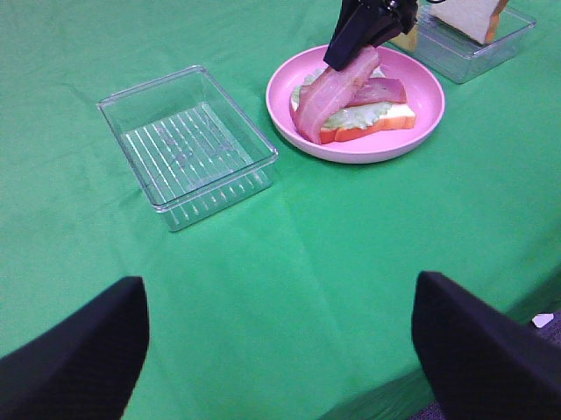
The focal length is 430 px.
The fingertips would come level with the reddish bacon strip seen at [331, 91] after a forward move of 38.6 cm.
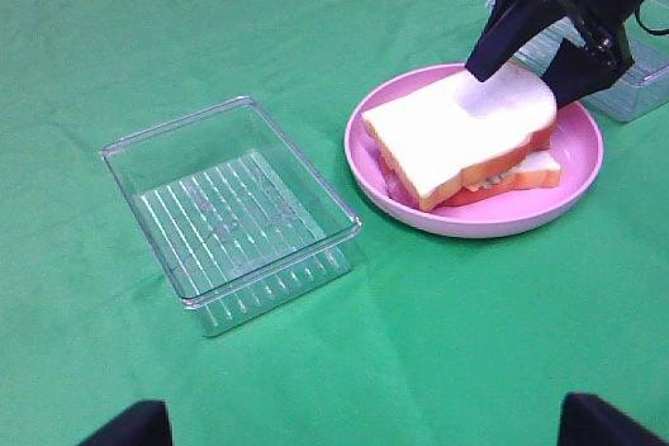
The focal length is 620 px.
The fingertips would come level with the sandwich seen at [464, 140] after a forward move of 39.4 cm.
